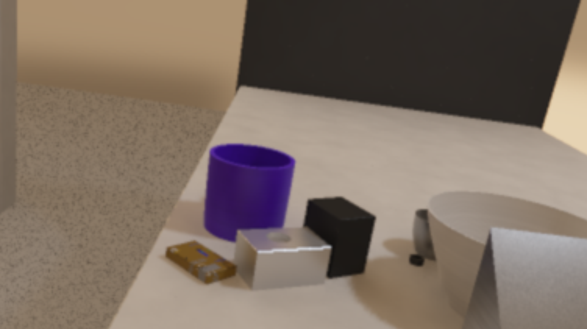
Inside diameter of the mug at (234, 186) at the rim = 0.076 meters
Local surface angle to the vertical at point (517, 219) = 21 deg
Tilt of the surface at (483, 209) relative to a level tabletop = 70 deg
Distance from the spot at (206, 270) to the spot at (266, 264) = 0.048 meters
